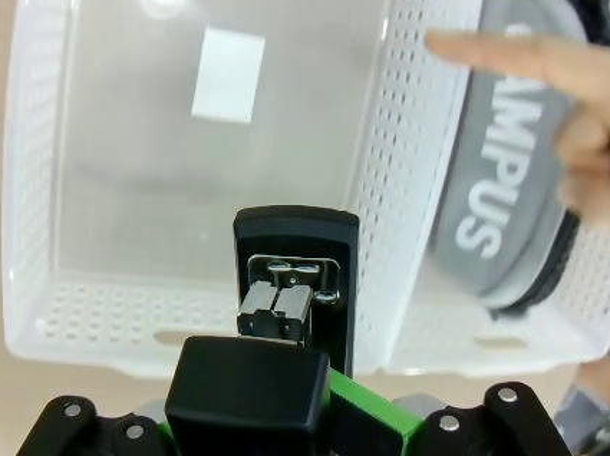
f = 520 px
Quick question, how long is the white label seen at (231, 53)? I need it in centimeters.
5.2
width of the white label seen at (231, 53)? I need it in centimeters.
3.5
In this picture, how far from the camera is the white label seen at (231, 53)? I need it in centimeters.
29.2
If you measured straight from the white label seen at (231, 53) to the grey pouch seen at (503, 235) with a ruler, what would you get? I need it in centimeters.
19.7
